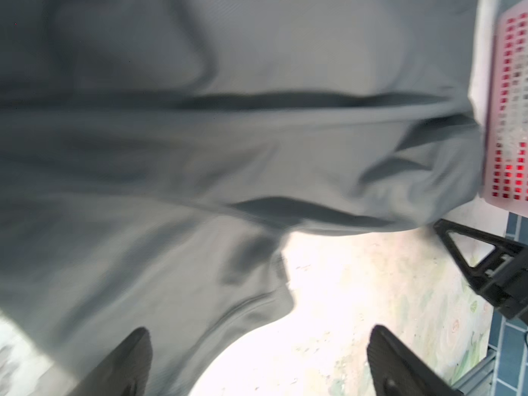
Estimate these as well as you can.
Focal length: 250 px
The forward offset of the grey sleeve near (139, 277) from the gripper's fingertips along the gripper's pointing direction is 5.2 centimetres.
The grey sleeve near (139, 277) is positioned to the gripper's left.
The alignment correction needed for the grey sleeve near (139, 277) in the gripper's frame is 6.8 centimetres left and 2.3 centimetres down.
